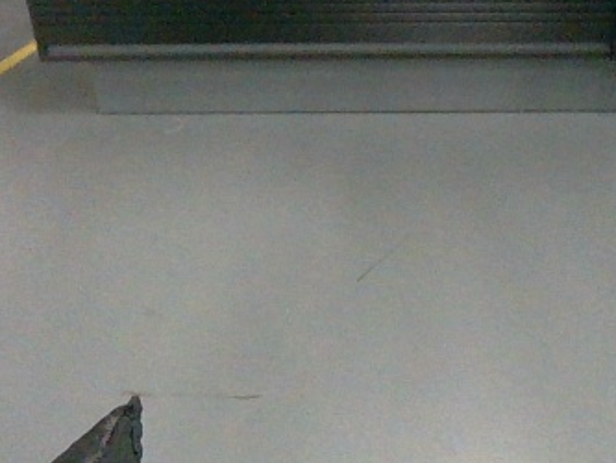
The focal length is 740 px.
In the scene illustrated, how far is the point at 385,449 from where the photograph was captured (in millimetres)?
857

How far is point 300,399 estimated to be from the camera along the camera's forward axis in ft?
3.075

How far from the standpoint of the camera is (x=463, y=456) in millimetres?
841

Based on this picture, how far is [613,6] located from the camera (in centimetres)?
164.9

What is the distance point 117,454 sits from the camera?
91 millimetres

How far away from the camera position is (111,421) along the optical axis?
0.093 meters

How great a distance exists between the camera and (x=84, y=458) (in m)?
0.088
